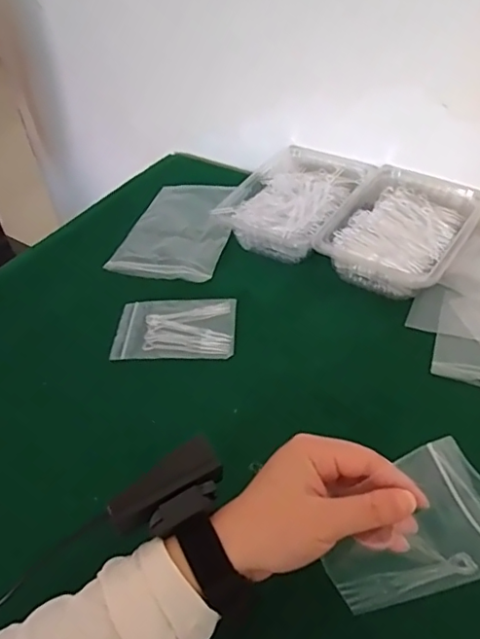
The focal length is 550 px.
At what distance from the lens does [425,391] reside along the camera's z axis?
1.579 ft

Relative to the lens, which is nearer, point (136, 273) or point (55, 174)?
point (136, 273)

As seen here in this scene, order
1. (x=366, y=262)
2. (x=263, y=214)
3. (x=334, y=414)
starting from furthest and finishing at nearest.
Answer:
(x=263, y=214), (x=366, y=262), (x=334, y=414)

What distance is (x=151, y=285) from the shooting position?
0.605 meters

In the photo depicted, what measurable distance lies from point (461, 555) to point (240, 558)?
0.123 m

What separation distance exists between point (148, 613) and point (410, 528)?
157 millimetres

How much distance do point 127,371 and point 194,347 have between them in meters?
0.068

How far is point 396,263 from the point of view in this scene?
54.8 cm

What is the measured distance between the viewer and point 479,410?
0.464 meters

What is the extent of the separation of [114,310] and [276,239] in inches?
7.43

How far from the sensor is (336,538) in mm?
315

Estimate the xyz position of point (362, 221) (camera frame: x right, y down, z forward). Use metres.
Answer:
(0.130, -0.105, 0.585)

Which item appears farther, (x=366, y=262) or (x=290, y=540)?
(x=366, y=262)

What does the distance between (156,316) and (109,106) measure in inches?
24.86

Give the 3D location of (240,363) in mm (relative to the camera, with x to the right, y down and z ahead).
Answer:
(0, 41, 519)

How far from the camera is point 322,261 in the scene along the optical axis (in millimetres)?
607

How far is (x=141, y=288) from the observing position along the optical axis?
0.602 m

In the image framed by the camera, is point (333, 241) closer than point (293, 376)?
No

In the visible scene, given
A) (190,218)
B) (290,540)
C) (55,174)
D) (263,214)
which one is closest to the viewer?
(290,540)

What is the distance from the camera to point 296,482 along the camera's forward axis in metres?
0.326

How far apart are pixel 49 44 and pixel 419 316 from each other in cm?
80.4

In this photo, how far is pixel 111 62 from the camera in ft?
3.230

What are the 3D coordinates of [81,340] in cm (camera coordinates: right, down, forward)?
(-15.5, 2.1, 53.3)
